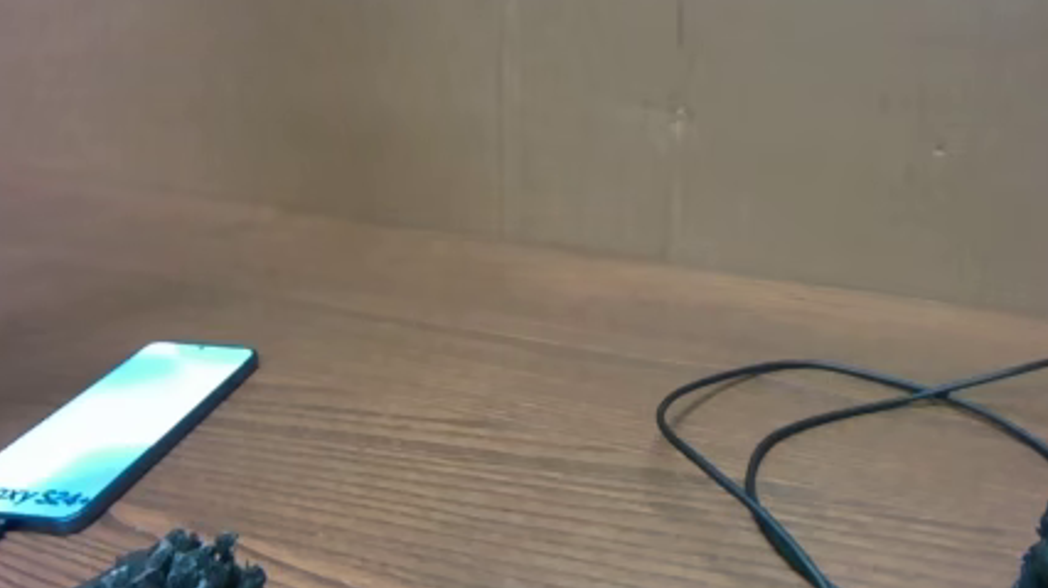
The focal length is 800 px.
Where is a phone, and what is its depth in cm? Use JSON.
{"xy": [72, 463], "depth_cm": 39.2}
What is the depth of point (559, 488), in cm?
40.1
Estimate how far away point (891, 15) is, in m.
0.552
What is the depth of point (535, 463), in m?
0.419
